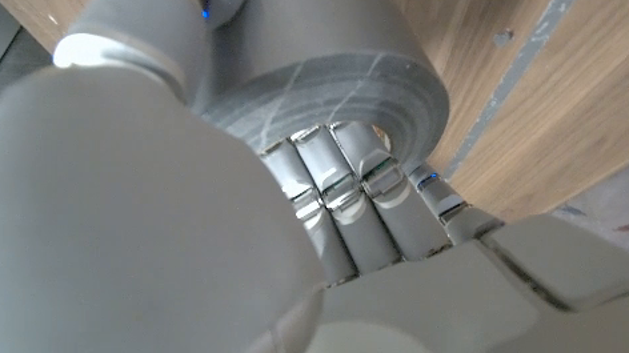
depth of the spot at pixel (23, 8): 28.2 cm
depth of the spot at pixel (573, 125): 32.9 cm
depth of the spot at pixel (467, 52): 26.6 cm
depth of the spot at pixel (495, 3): 22.8 cm
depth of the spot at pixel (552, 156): 38.2 cm
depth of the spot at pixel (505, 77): 28.5 cm
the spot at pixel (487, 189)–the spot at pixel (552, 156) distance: 11.2 cm
